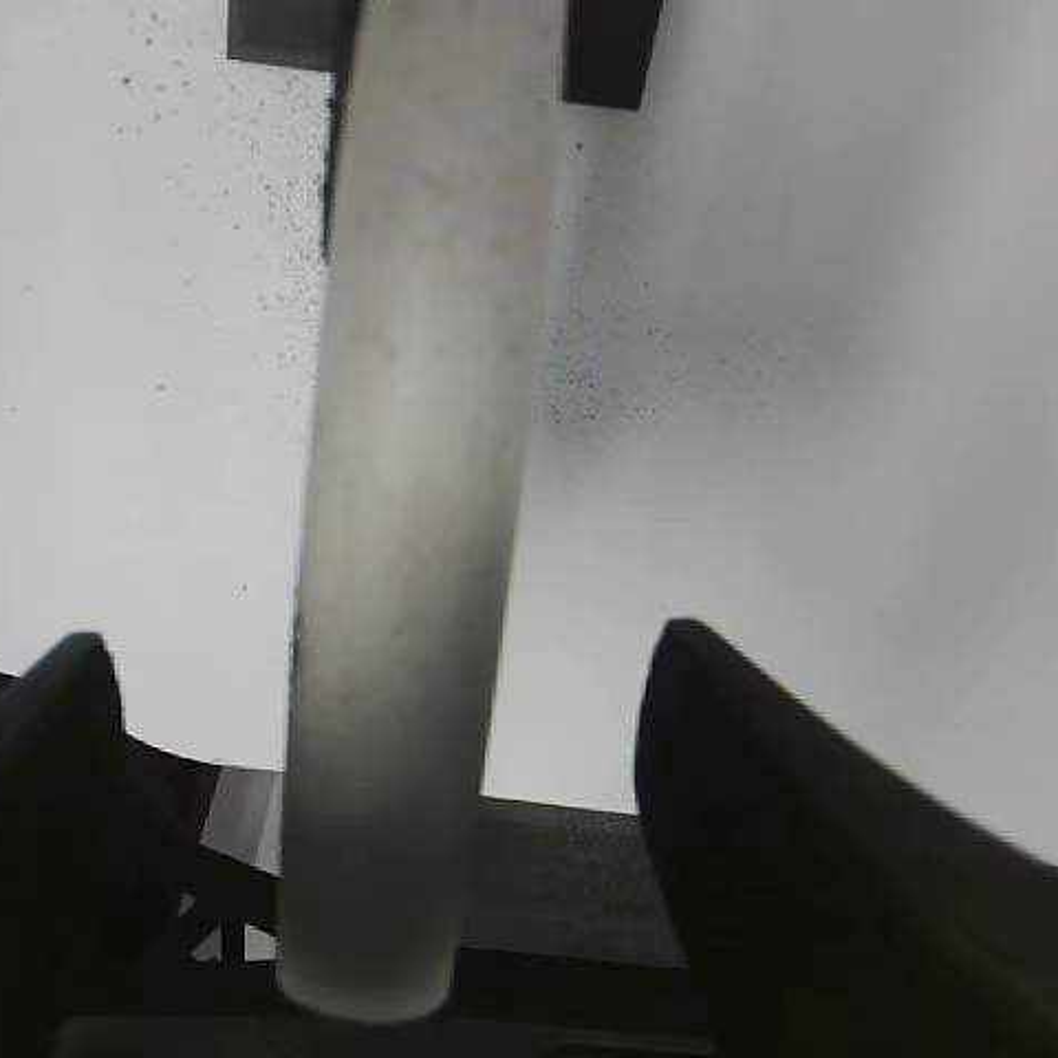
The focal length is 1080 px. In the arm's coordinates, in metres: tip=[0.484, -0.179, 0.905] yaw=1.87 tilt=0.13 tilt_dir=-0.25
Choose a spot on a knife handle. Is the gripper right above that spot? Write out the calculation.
Knife handle: at (413, 486)
Going straight down, the gripper lands at: (384, 715)
Offset right in the picture ~ 0.003 m
Offset up in the picture ~ 0.040 m
Picture right, in the arm's axes = (cos(yaw), sin(yaw)) = (cos(1.87), sin(1.87)) = (-0.295, 0.956)
Picture up, in the arm's axes = (-sin(yaw), cos(yaw)) = (-0.956, -0.295)
Move = offset right * picture right + offset up * picture up = 0.003 * (-0.295, 0.956) + 0.040 * (-0.956, -0.295) = (-0.039, -0.009) m
New position = tip + move = (0.484, -0.179) + (-0.039, -0.009) = (0.445, -0.188) m
Length of the move = sqrt((-0.039)**2 + (-0.009)**2) = 0.040 m
Lined up (within 0.02 m)? 0.040 >= 0.02, so no
